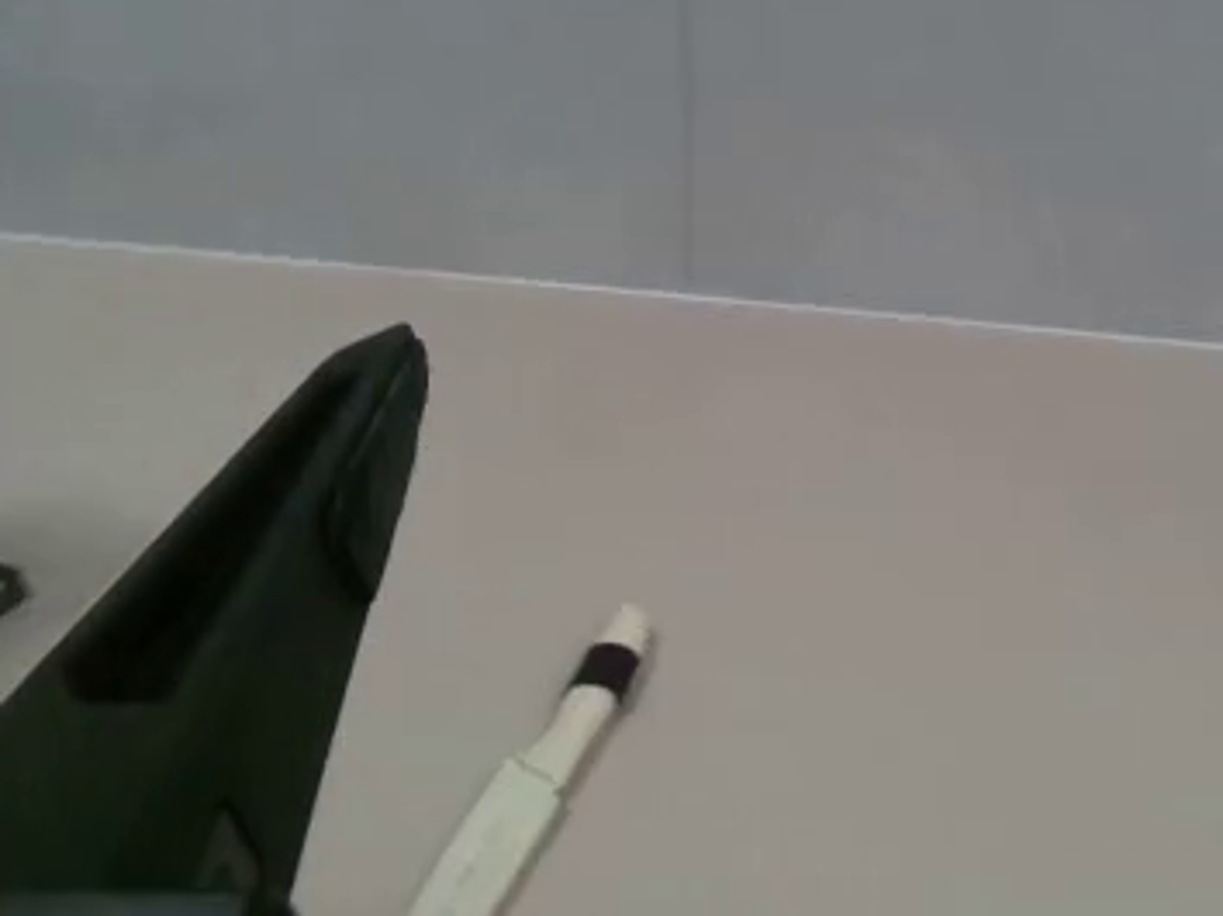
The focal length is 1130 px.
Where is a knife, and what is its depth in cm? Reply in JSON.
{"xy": [530, 786], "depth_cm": 38.5}
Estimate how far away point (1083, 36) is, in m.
0.699
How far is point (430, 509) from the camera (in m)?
0.519
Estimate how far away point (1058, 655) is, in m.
0.451
